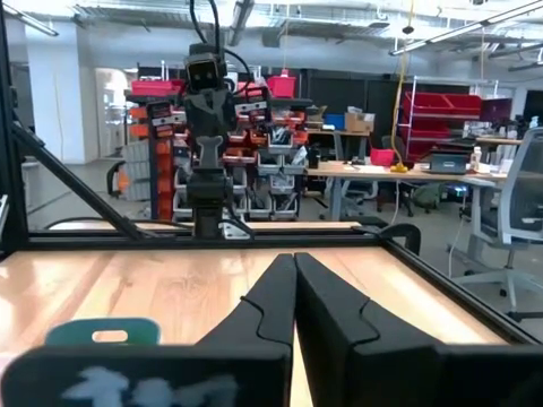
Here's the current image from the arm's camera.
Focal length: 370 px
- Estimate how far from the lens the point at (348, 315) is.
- 7 centimetres, roughly.
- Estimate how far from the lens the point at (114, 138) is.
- 485 centimetres, roughly.
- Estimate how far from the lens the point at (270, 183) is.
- 212 centimetres, roughly.
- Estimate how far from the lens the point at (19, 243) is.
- 63 centimetres, roughly.
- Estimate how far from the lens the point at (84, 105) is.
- 457 centimetres, roughly.
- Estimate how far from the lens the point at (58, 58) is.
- 441 centimetres, roughly.
